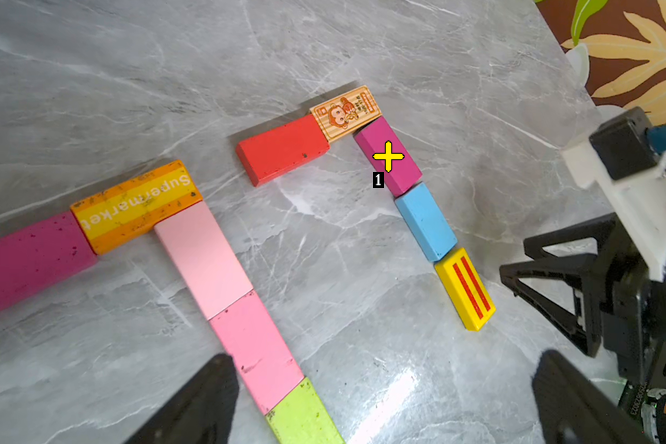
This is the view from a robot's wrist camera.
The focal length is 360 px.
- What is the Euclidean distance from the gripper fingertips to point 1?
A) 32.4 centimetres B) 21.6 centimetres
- B
